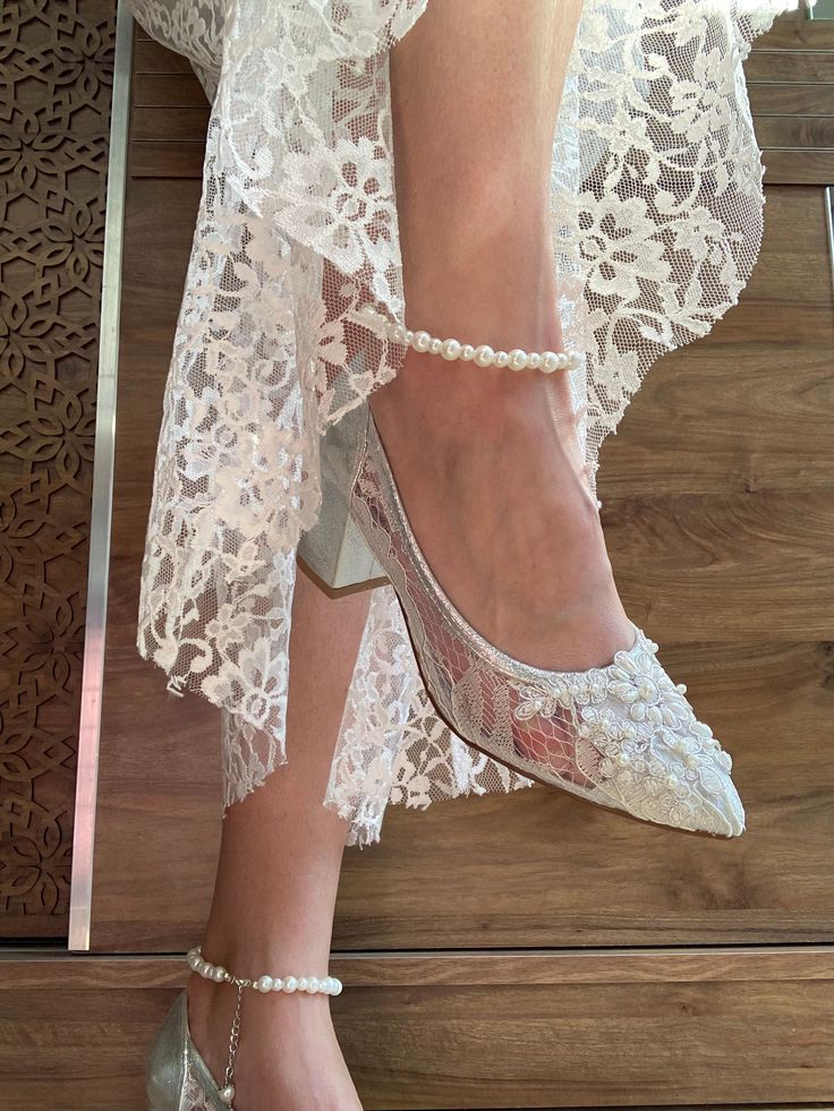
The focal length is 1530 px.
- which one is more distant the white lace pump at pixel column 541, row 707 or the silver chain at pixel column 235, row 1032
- The silver chain.
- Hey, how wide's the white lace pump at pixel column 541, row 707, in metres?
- 0.071 m.
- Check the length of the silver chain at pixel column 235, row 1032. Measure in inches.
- 2.0 in.
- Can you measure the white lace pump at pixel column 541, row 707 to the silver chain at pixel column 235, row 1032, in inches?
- 9.8 in.
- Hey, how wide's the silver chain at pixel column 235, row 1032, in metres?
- 0.004 m.
